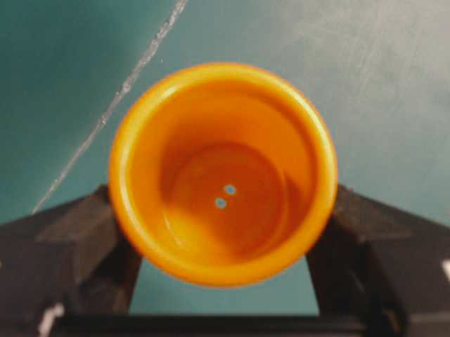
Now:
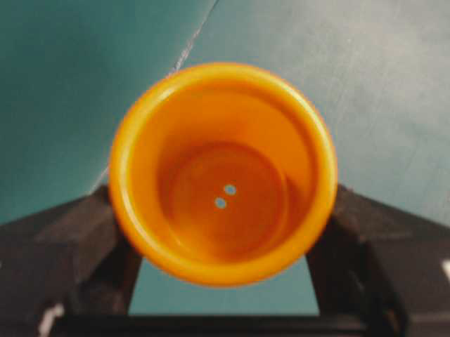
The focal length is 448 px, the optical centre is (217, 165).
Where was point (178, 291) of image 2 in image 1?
[171, 290]
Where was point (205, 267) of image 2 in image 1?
moved
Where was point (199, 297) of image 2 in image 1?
[194, 296]
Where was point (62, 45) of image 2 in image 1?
out of view
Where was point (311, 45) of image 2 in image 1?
out of view
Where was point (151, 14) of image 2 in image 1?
out of view
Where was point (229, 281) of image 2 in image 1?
moved
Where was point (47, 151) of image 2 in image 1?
[15, 123]
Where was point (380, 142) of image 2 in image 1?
[410, 116]
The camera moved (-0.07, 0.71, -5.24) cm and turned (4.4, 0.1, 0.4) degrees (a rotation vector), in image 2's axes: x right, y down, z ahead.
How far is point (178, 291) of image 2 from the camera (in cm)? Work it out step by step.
Match in image 1: (171, 290)
Lens distortion: small
With the camera's turn undone = (171, 290) rotated by (-4.4, -0.1, -0.4) degrees = (170, 328)
Shift in y = 328 − 291 = 37 px
Pixels from centre = 328 − 165 = 163 px
Depth = (focal length × move down − pixels from centre × move ahead) / shift = (448 × 0.71 − 163 × (-5.24)) / 37 = (318.08 − (-854.12)) / 37 = 1172.2 / 37 = 31.7 cm
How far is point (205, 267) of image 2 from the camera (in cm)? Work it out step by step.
Match in image 1: it moved, so can't triangulate
Depth by eye ≈ 10.5 cm
